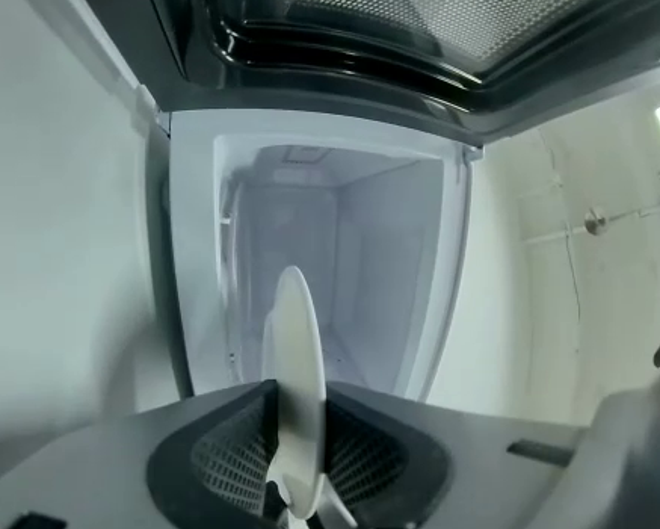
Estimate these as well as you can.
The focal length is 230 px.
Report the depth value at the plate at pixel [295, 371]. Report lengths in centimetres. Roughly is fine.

Roughly 10 centimetres.

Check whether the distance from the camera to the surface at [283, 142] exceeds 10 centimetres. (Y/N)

Y.

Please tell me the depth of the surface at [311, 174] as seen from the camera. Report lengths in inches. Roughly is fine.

Depth: 14 inches.

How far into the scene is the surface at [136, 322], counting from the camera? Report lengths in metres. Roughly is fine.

Estimated at 0.11 metres.

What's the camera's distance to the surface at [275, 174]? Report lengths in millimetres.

It's about 352 millimetres away.

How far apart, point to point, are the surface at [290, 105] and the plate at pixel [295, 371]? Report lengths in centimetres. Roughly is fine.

My estimate is 15 centimetres.

